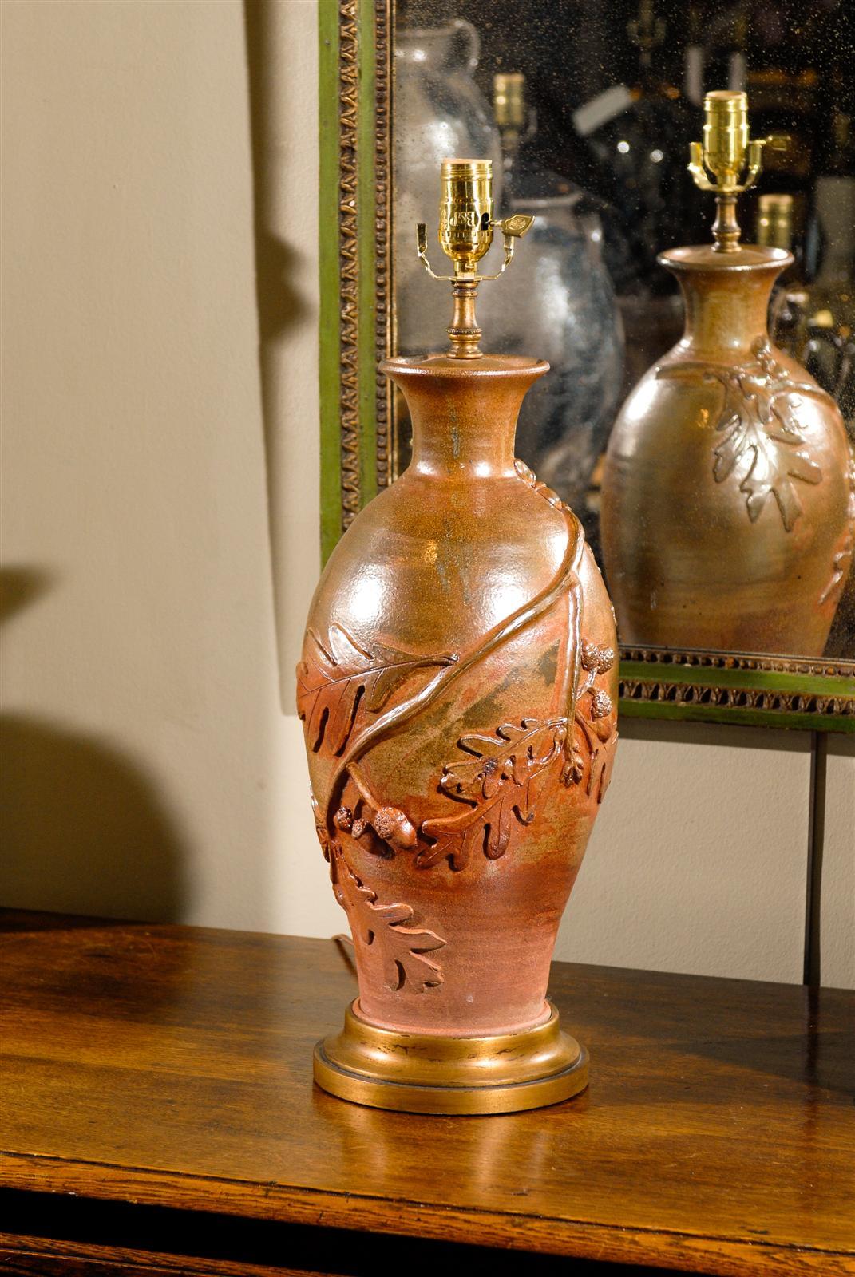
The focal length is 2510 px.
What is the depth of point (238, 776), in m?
1.94
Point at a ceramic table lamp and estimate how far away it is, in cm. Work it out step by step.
Position in the image: (457, 728)
Edge pixels: (451, 1111), (470, 160)
Apparent span = √((470 − 451)² + (1111 − 160)²) = 951 px
Physical span ≈ 57.5 cm
Distance = focal length × physical span / apparent span = 2510 × 57.5 / 951 = 151.8 cm
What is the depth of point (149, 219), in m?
1.87
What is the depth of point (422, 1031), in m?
1.56
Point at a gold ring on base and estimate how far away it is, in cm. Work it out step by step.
Position in the image: (450, 1069)
Edge pixels: (314, 1066), (586, 1072)
Apparent span = √((586 − 314)² + (1072 − 1066)²) = 272 px
Physical span ≈ 16.8 cm
Distance = focal length × physical span / apparent span = 2510 × 16.8 / 272 = 155.0 cm
